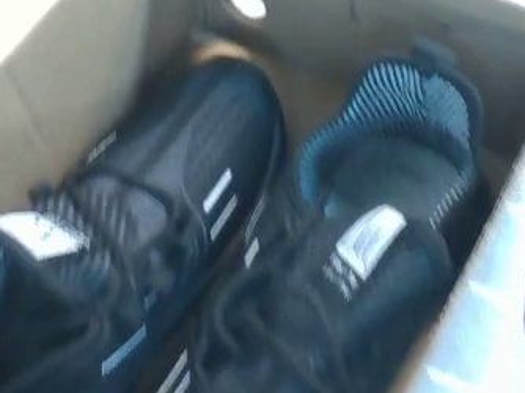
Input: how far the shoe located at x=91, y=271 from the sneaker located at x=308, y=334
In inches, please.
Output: 3.6 inches
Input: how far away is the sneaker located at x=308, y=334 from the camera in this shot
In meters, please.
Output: 0.368 meters
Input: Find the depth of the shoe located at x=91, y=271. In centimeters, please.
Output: 38.8 centimeters
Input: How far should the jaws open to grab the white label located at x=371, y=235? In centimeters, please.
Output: 1.8 centimeters
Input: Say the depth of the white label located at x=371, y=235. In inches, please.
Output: 15.3 inches
